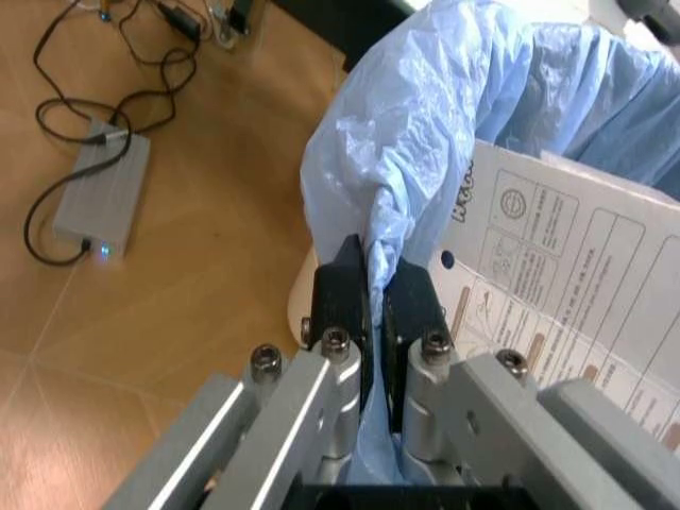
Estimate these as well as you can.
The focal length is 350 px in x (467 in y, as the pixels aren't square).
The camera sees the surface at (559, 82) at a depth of 13.7 centimeters.
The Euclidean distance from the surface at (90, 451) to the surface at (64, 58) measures 79.7 centimeters.
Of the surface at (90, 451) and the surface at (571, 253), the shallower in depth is the surface at (571, 253).
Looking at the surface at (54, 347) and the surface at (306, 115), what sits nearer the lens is the surface at (54, 347).
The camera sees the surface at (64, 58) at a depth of 94.3 centimeters.
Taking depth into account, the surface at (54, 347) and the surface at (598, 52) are 90.7 centimeters apart.
